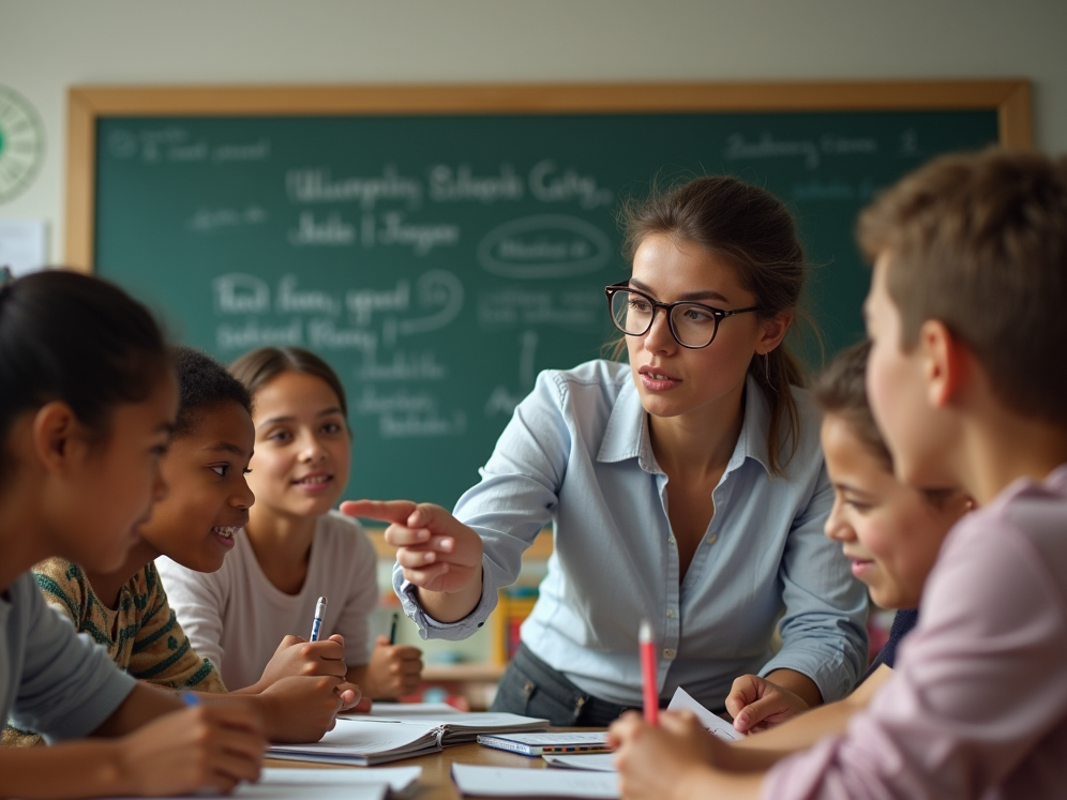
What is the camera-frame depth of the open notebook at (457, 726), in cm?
167.9
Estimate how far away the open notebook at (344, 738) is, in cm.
139.2
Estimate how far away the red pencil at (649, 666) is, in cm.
103.4
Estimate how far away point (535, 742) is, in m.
1.457
